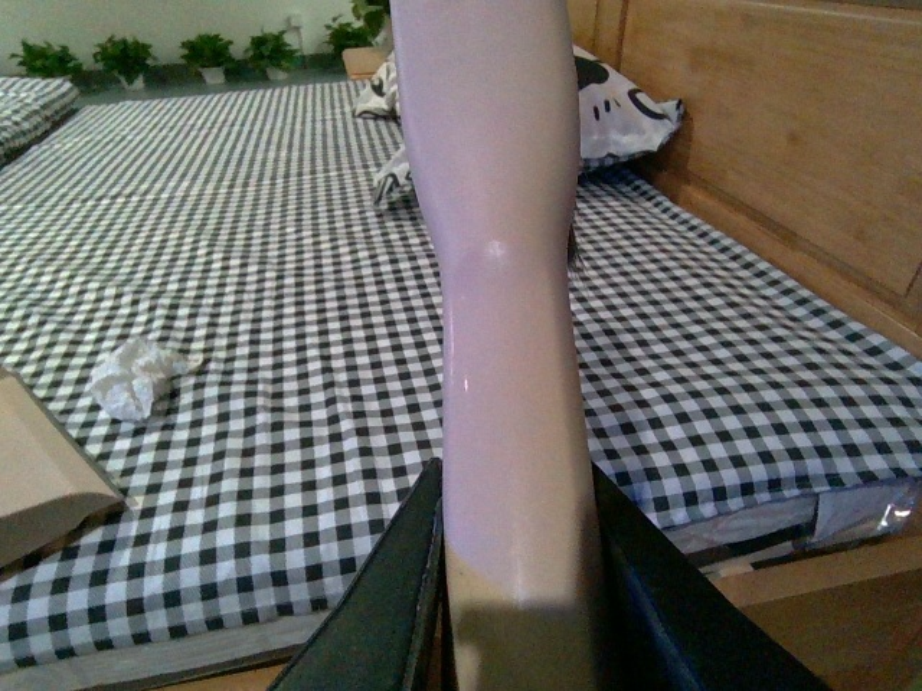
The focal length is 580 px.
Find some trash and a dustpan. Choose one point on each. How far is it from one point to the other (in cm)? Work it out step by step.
Trash: at (134, 377), depth: about 45.5 cm
Dustpan: at (36, 484), depth: about 35.0 cm
Gap across the image: about 6.1 cm
Depth gap = 45.5 - 35.0 = 10.5 cm
Distance = sqrt(gap across the image^2 + depth gap^2) = sqrt(6.1^2 + 10.5^2) = 12.1 cm
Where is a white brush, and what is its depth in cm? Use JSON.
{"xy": [499, 258], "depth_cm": 9.7}
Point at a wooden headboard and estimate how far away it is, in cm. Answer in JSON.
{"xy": [778, 131], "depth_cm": 62.1}
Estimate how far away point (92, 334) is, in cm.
55.6
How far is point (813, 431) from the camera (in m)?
0.418
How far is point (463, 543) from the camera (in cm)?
8.0
